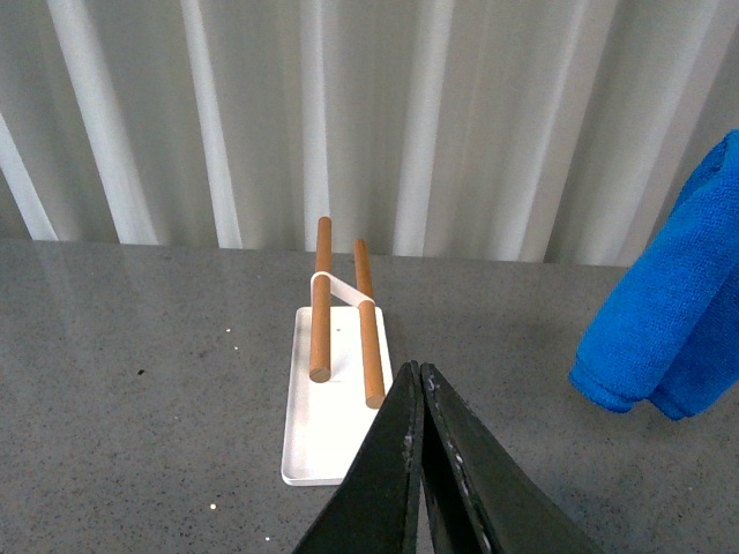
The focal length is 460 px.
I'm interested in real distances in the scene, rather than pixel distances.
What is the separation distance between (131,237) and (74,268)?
10.2 centimetres

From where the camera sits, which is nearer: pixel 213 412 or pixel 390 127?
pixel 213 412

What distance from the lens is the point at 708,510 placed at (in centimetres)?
37.8

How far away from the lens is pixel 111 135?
630mm

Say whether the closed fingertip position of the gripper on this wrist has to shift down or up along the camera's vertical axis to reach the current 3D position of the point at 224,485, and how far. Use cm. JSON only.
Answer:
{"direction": "down", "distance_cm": 14.5}

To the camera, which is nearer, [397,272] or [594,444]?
[594,444]

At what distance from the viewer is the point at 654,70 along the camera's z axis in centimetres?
58.2

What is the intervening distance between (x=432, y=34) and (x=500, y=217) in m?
0.290

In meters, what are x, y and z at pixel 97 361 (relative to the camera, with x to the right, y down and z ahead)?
(-0.298, 0.085, 0.502)

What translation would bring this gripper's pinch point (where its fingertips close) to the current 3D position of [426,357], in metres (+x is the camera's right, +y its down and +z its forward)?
(0.057, 0.063, 0.427)

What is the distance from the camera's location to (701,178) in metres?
0.308

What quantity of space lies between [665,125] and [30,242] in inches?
37.60

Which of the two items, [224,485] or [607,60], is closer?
[224,485]

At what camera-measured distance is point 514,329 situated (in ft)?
1.906

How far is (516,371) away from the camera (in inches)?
20.23

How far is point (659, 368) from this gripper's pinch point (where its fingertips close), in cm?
24.5

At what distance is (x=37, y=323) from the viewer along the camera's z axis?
0.555 metres

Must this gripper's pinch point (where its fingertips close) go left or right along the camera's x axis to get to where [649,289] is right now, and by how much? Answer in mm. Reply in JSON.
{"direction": "right", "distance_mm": 160}

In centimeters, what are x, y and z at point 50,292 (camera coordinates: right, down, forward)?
(-42.9, 1.2, 61.4)

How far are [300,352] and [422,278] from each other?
24.1 cm

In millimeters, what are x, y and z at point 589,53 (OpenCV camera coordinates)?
(271, -284, 562)

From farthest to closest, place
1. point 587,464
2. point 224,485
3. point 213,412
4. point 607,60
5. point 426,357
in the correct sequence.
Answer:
point 607,60, point 426,357, point 213,412, point 587,464, point 224,485

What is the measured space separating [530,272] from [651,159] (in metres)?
0.224

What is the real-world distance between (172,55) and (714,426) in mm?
772

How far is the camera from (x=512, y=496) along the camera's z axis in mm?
63

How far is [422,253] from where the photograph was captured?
0.749 meters

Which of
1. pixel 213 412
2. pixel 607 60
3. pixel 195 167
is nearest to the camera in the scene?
pixel 213 412
